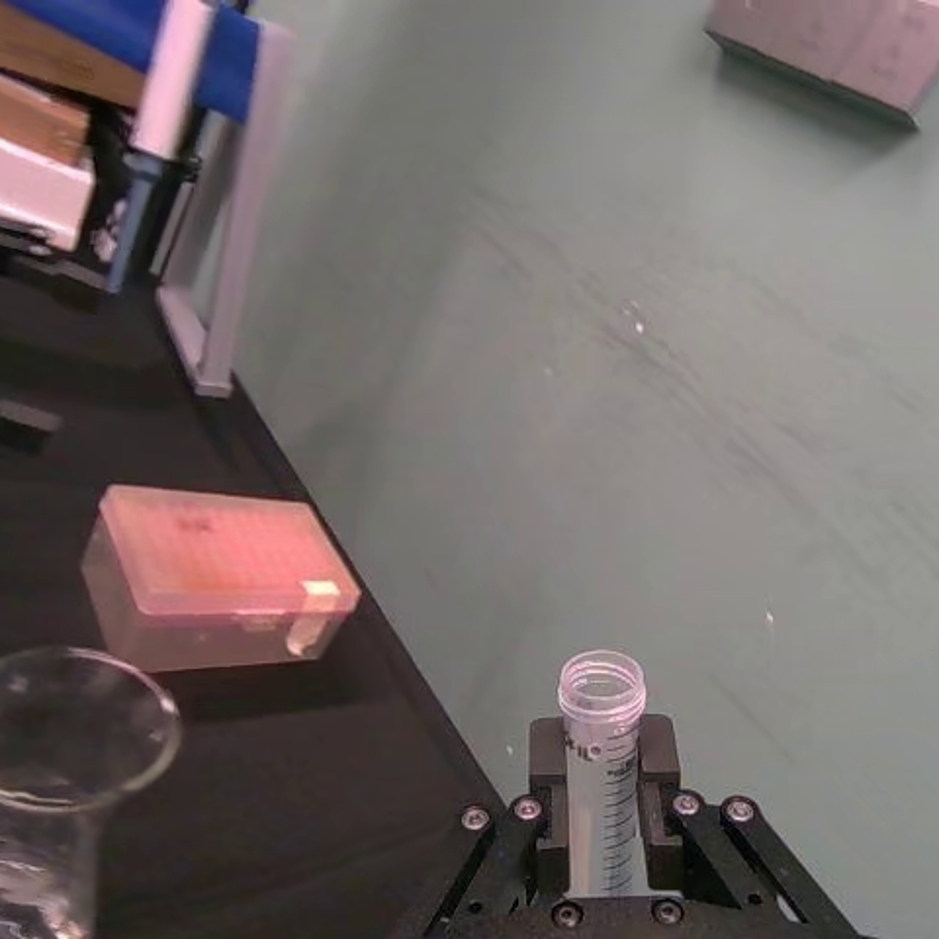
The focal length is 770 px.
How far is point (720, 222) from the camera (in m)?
0.782
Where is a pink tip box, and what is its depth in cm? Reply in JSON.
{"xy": [202, 578], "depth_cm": 37.4}
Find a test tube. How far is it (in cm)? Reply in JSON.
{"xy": [601, 693], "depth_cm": 15.3}
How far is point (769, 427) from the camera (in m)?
0.730
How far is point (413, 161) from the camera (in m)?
1.096
